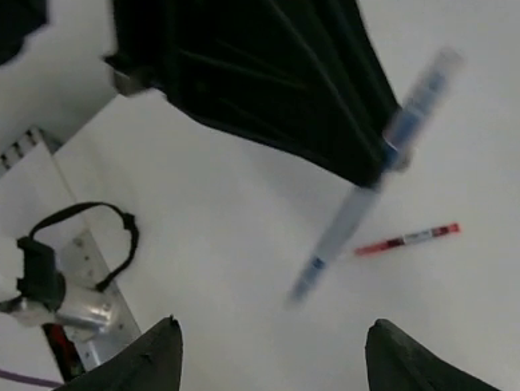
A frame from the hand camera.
### The blue pen sideways from the fingers: how far? Tell me briefly.
It's 1.6 in to the right.

### Looking down the gripper's axis, how far ahead of the tips is the blue pen? Tell me briefly.
Approx. 2.0 in.

